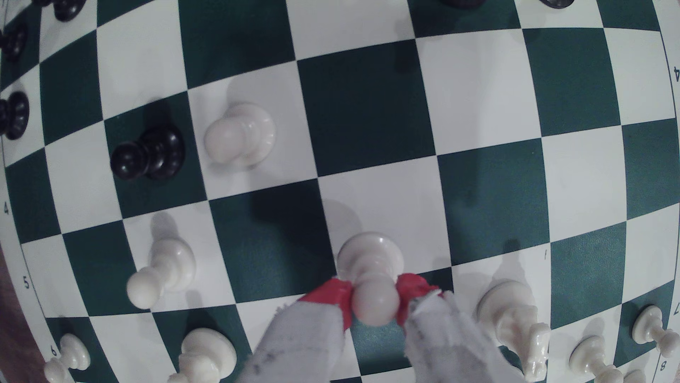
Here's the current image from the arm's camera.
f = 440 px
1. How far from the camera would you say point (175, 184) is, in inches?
About 5.3in.
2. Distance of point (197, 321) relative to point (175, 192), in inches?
About 1.9in.
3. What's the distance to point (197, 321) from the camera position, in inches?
About 5.8in.
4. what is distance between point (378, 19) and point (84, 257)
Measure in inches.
About 5.6in.
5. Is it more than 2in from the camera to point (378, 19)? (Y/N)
Y.
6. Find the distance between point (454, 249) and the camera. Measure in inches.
About 5.5in.
